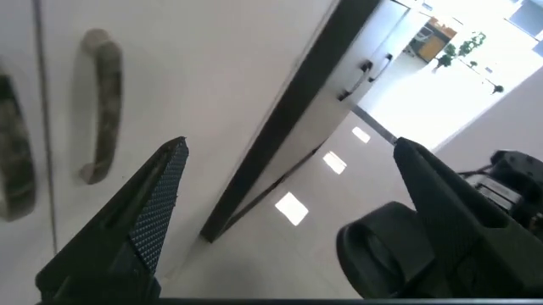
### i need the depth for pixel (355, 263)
Approximately 388mm.

